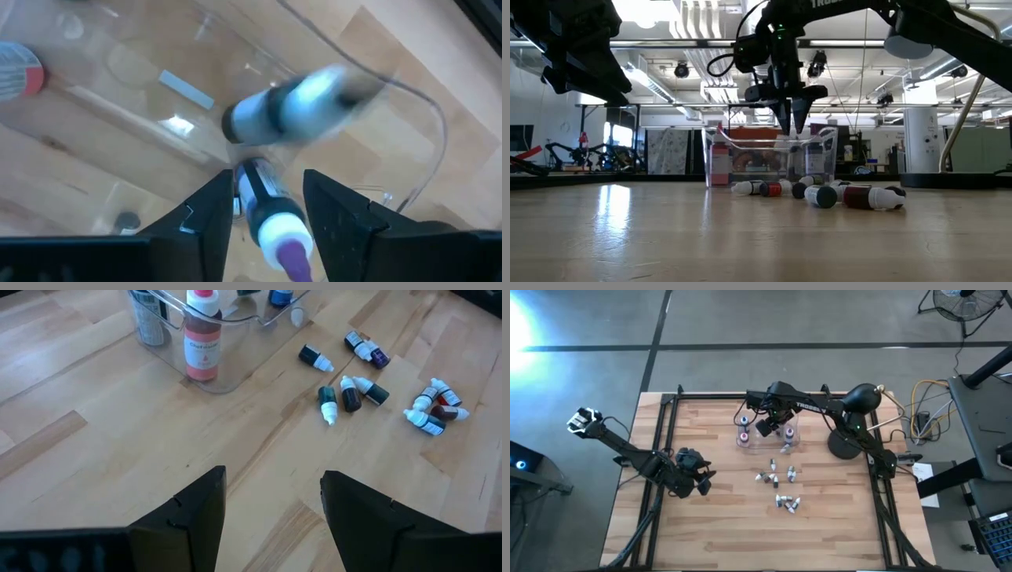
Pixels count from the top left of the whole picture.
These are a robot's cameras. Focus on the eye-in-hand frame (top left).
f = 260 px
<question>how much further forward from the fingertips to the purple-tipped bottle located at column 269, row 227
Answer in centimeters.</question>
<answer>roughly 1.3 centimeters</answer>
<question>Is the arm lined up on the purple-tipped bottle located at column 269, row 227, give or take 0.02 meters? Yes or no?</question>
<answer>no</answer>
